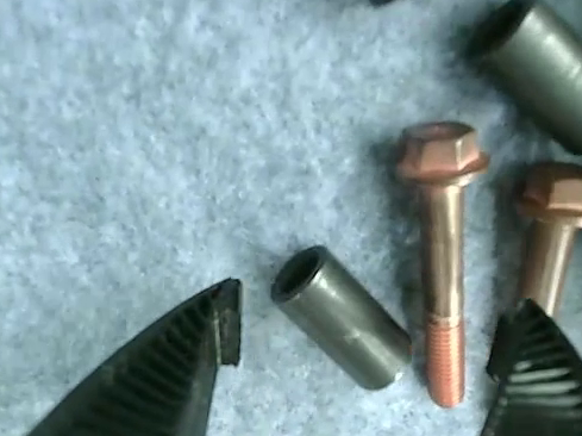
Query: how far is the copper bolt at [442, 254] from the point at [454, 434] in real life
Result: Estimated: 6.2 cm.
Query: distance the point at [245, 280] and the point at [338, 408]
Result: I'd say 4.6 cm.
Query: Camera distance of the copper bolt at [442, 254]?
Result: Its depth is about 12.6 cm.
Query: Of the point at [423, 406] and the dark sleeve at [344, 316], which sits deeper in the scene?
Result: That would be the point at [423, 406].
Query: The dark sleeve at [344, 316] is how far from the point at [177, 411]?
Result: Approximately 4.6 cm.
